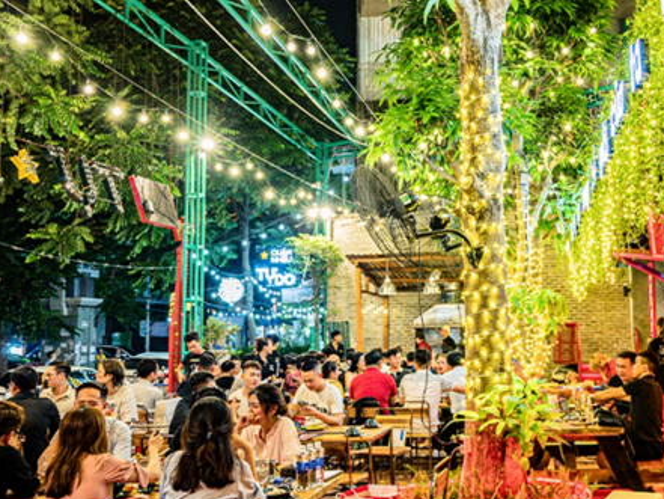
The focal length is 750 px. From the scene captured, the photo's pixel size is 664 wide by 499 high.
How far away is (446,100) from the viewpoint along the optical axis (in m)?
8.25

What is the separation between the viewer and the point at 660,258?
12309 mm

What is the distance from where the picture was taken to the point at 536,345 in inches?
380

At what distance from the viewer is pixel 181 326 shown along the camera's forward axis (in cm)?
1358

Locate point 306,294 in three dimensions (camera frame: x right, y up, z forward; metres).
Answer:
(-0.75, -1.35, 22.54)

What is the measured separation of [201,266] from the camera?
574 inches

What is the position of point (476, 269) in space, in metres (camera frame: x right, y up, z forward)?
(0.95, -0.13, 4.91)

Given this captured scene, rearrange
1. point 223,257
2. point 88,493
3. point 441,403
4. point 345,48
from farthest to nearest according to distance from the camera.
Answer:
point 223,257
point 345,48
point 441,403
point 88,493

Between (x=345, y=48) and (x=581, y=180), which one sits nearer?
(x=581, y=180)

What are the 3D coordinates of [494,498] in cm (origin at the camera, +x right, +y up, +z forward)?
(99, -152, 453)

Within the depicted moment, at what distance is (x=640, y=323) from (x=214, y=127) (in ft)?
41.1

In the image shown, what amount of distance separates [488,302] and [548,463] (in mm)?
3357

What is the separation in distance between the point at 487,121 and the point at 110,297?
21.7 meters

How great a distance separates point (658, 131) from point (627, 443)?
2.99 metres

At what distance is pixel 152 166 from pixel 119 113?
2956 millimetres

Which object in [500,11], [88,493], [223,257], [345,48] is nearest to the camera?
[88,493]

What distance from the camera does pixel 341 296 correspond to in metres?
20.5

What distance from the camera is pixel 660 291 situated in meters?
15.2

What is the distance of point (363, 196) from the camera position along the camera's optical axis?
7457 mm

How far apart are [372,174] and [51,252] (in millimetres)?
11271

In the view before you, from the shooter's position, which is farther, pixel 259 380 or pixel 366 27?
pixel 366 27

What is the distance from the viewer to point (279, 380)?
1016 cm
